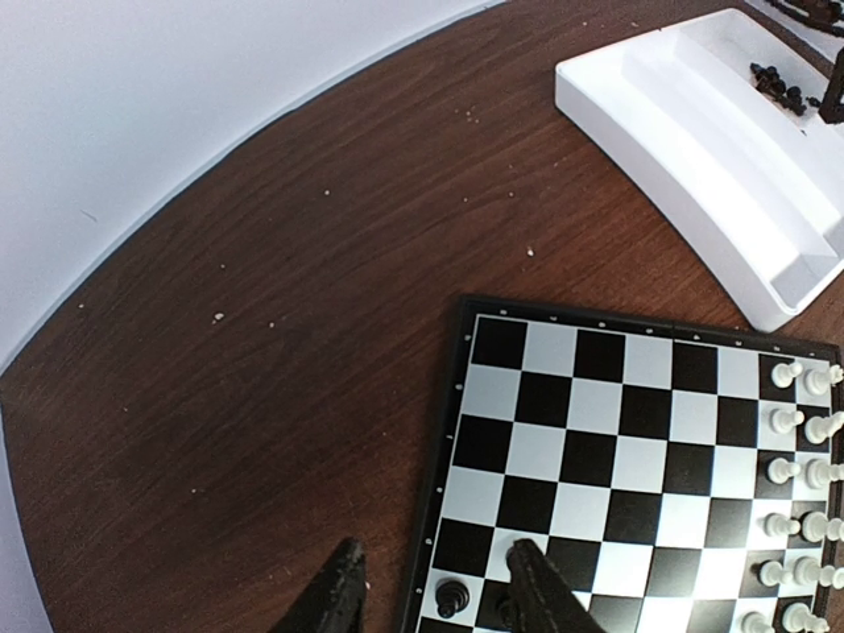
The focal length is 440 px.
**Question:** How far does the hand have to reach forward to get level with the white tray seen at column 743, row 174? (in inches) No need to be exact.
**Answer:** About 10 in, forward only.

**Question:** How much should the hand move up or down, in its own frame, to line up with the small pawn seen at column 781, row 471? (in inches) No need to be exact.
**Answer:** Move the gripper 3 in down.

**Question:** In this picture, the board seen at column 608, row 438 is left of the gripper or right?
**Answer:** Right, judging by the image.

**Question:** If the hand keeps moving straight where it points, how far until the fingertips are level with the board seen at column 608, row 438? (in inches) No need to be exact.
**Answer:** Roughly 5 in.

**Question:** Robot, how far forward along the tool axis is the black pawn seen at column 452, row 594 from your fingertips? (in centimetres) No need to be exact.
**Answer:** I'd say 8 cm.

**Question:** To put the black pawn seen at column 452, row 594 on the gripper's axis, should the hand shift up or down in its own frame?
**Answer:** Shift down.

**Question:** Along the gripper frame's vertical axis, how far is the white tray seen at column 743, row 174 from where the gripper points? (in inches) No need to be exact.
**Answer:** Move 3 in up.

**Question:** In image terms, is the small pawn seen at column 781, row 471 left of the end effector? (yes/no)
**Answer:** No

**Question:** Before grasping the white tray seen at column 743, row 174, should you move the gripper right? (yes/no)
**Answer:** Yes

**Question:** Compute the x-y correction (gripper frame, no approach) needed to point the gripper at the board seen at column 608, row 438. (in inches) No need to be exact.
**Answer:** The gripper should go 4 in right and 3 in down.

